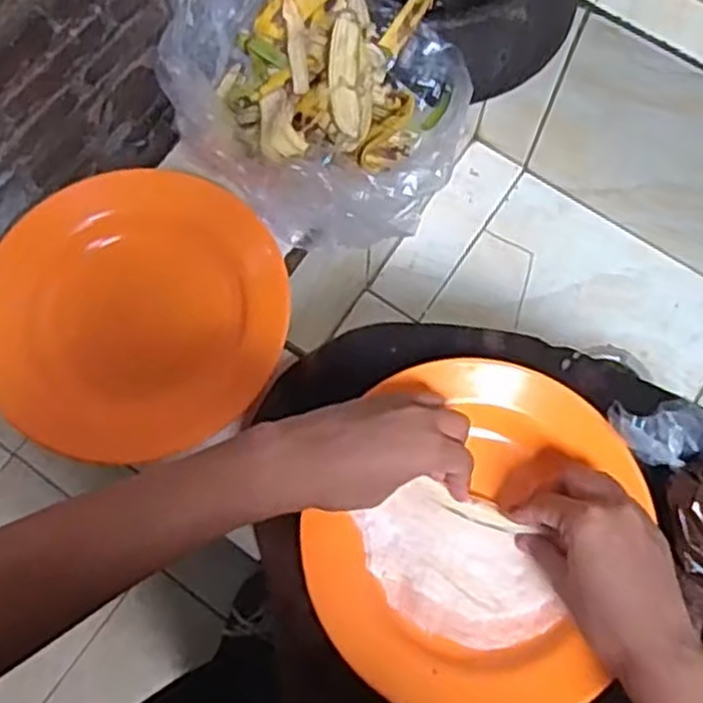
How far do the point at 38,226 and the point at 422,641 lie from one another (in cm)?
37.9

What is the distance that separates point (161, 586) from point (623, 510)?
98.9cm

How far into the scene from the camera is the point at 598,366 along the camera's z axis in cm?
56.3

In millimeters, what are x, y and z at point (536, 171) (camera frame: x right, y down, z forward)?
(218, -213, 918)

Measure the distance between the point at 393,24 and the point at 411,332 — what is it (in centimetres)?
23.7

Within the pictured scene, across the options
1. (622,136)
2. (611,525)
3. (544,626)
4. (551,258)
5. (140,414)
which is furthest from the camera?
(551,258)

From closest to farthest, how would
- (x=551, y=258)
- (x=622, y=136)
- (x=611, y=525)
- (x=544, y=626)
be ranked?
1. (x=611, y=525)
2. (x=544, y=626)
3. (x=622, y=136)
4. (x=551, y=258)

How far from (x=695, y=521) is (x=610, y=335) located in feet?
1.348

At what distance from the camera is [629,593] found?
413 mm

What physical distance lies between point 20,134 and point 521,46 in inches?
33.62

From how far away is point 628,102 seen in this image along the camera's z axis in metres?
0.752

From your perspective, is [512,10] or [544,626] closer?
[544,626]

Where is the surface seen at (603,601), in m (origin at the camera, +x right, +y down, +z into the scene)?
(0.131, 0.128, 0.420)

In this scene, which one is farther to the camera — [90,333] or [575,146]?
[575,146]

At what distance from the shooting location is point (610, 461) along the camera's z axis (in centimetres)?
51.4

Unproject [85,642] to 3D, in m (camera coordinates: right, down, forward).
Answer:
(-0.398, 0.433, 1.244)

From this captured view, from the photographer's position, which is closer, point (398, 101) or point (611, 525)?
point (611, 525)

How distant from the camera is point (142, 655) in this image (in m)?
1.269

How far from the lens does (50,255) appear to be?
568mm

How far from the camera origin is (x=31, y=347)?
563mm

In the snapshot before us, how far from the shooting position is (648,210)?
34.66 inches

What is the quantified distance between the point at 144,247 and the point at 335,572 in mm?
269

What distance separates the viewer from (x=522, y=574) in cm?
51.1
